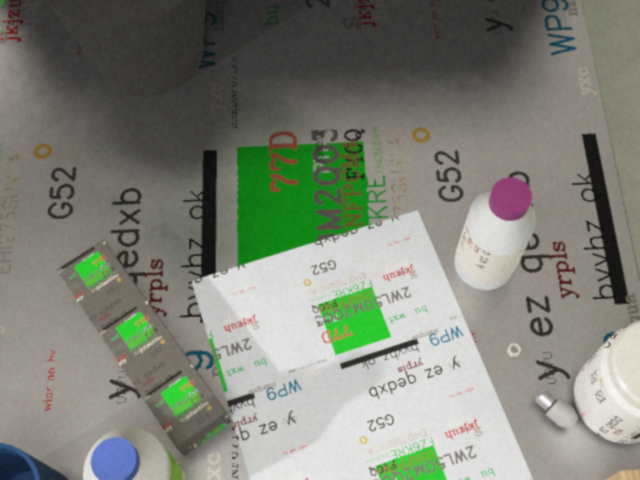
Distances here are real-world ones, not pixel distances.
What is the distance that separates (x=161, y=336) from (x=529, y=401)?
0.30 metres

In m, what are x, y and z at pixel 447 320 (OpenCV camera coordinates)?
(0.108, 0.068, 0.734)

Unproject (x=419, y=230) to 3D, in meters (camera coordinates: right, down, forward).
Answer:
(0.088, -0.008, 0.769)

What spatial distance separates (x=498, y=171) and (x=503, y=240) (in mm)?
149

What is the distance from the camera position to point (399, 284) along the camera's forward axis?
2.454ft

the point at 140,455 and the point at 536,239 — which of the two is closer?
the point at 140,455

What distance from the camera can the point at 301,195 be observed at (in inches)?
30.90

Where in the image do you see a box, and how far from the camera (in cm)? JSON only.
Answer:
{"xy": [144, 348], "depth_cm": 68.9}

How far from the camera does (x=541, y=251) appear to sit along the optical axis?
29.89 inches

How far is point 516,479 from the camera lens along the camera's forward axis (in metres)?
0.68

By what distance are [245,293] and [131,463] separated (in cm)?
21.1

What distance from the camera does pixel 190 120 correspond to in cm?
81.9

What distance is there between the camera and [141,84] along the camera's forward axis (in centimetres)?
80.6

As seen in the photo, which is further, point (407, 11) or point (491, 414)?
point (407, 11)

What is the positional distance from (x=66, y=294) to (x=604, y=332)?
0.46 m

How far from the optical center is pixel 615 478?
0.64m

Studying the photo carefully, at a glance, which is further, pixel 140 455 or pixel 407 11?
pixel 407 11

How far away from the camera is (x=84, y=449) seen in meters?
0.69
